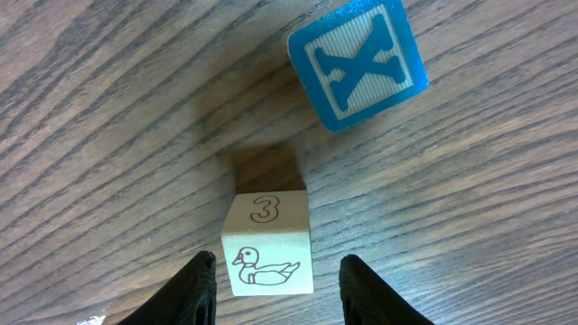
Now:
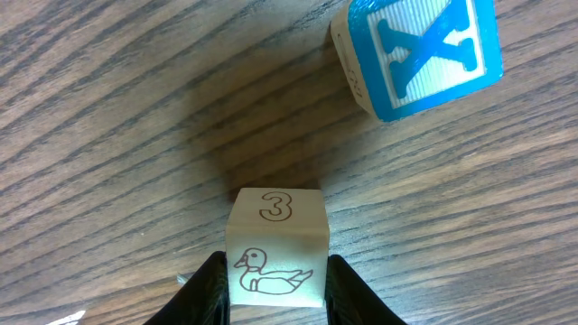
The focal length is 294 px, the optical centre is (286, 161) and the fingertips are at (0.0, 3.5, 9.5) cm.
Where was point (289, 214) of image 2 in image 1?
[276, 215]
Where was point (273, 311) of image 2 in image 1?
[271, 300]
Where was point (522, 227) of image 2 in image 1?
[489, 209]
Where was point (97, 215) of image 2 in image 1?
[108, 226]
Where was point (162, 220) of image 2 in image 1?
[164, 226]
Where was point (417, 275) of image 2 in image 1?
[398, 259]
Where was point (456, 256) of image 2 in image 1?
[432, 240]
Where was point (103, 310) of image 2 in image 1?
[123, 308]
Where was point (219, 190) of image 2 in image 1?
[211, 196]
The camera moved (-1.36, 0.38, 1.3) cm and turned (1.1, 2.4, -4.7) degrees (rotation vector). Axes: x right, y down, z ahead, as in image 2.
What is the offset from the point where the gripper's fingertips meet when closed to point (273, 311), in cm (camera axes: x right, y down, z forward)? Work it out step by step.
In image 1: (271, 300)
Lens distortion: small
Corrected for the turn = (271, 300) rotated by (-1.1, -2.4, 4.7) degrees = (247, 305)
Shift in x = 247 − 273 = -26 px
Pixels from centre = 247 − 286 = -39 px
Depth = (focal length × move right − pixels from centre × move ahead) ÷ shift = (294 × (-1.36) − (-39) × 1.3) ÷ (-26) = (-399.84 − (-50.7)) ÷ (-26) = -349.14 ÷ (-26) = 13.4 cm
Right of the camera = (x − centre x) × depth ÷ focal length = (273 − 286) × 13.4 ÷ 294 = -0.6 cm
Down from the camera = (y − centre y) × depth ÷ focal length = (311 − 161) × 13.4 ÷ 294 = 6.8 cm
Offset = (right, down, depth) − fingertips = (-0.6, 6.8, 13.4) − (0.0, 3.5, 9.5) = (-0.6, 3.3, 3.9) cm
Between the fingers? no
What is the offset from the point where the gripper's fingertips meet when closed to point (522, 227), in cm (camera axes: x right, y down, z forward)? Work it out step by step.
In image 1: (489, 209)
Lens distortion: small
Corrected for the turn = (489, 209) rotated by (-1.1, -2.4, 4.7) degrees = (467, 229)
Shift in x = 467 − 522 = -55 px
Pixels from centre = 467 − 286 = 181 px
Depth = (focal length × move right − pixels from centre × move ahead) ÷ shift = (294 × (-1.36) − 181 × 1.3) ÷ (-55) = (-399.84 − 235.3) ÷ (-55) = -635.14 ÷ (-55) = 11.5 cm
Right of the camera ≈ 9.4 cm
Down from the camera ≈ 2.7 cm
Offset = (right, down, depth) − fingertips = (9.4, 2.7, 11.5) − (0.0, 3.5, 9.5) = (9.4, -0.8, 2.0) cm
Between the fingers? no
